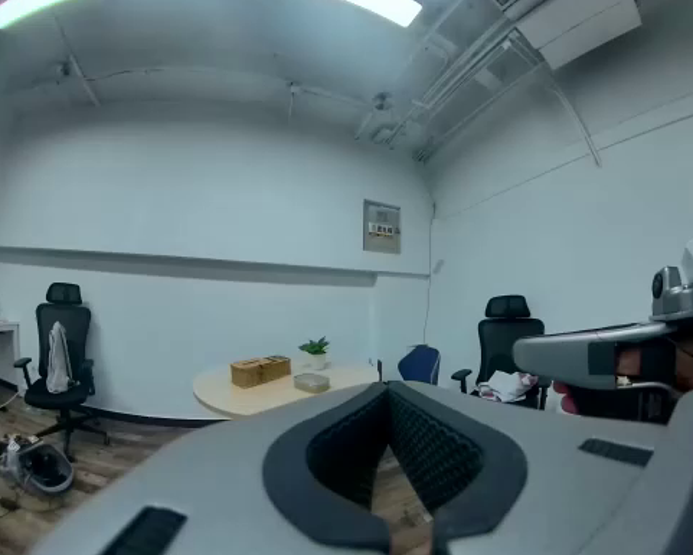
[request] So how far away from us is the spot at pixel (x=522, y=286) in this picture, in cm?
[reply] 143.2
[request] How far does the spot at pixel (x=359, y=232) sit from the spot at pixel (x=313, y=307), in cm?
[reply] 90.7
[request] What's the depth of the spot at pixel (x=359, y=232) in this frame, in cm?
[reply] 227.3
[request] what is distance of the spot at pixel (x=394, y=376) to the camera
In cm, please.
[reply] 217.8
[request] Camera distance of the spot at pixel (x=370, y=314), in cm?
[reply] 232.3
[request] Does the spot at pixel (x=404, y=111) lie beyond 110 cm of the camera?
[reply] Yes.
